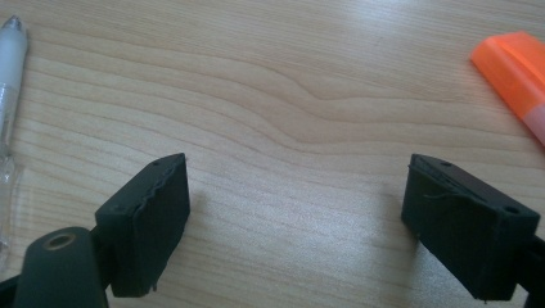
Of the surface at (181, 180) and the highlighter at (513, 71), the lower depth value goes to the surface at (181, 180).
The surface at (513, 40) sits 12 cm from the camera.
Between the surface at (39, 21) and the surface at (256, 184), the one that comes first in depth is the surface at (256, 184).
